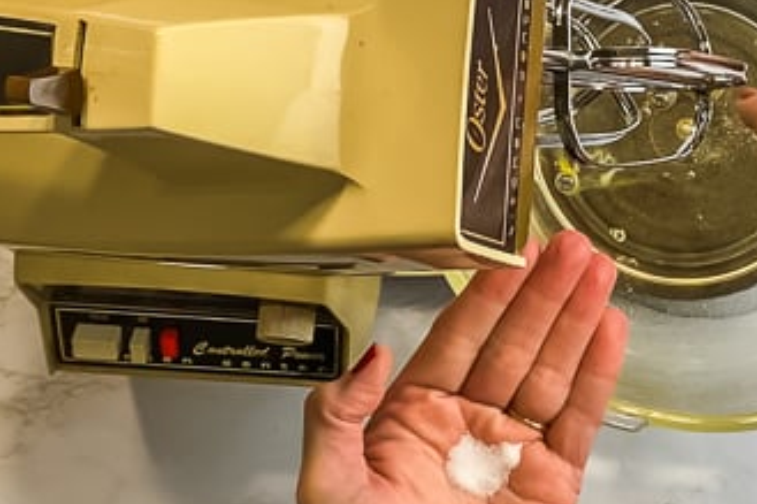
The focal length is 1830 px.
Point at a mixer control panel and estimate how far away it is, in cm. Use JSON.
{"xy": [189, 337], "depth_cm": 70.8}
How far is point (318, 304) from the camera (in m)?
0.698
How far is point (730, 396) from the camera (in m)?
0.750
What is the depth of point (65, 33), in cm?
51.6
